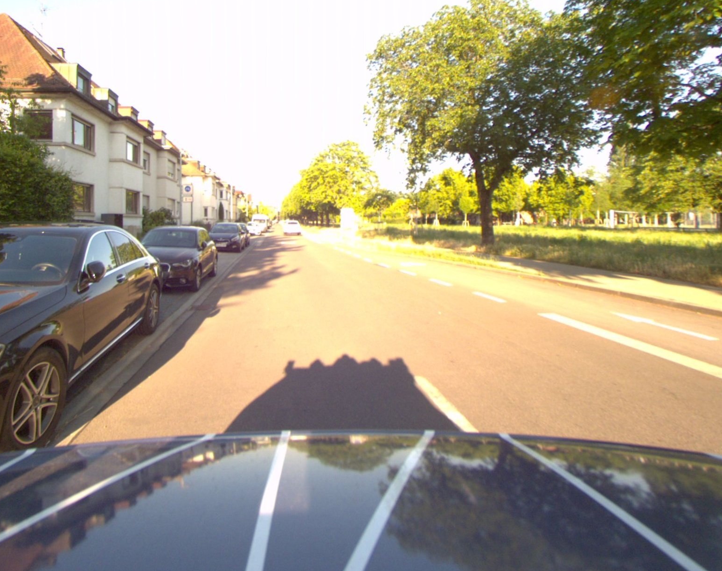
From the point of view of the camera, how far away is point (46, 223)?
926 centimetres

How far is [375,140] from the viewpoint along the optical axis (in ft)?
58.1

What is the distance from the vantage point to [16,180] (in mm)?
7960

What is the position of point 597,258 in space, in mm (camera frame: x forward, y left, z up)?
(13886, -6703, 912)

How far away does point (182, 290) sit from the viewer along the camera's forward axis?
27.8 ft

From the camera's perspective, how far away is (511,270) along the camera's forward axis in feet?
42.2

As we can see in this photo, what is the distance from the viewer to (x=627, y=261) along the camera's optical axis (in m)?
13.8

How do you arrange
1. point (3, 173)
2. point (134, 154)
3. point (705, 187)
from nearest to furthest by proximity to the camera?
1. point (3, 173)
2. point (134, 154)
3. point (705, 187)

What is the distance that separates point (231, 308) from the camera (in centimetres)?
810

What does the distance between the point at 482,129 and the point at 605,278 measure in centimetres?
690

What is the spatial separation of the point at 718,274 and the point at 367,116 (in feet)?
44.1

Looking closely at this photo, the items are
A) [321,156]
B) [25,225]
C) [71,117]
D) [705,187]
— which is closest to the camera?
[25,225]

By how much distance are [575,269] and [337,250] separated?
11.6 m

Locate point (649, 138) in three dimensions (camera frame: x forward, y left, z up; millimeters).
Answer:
(10109, -6112, 3264)

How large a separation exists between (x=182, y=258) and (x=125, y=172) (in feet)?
52.5

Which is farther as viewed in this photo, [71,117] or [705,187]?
[705,187]

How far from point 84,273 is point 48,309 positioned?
6.56ft

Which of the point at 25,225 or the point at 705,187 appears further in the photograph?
the point at 705,187

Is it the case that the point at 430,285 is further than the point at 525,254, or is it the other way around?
the point at 525,254

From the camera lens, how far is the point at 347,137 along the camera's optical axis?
181 ft

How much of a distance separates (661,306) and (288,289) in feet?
22.6

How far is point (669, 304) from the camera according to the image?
27.0ft

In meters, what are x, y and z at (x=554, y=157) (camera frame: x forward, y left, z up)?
(17.26, -7.21, 4.97)
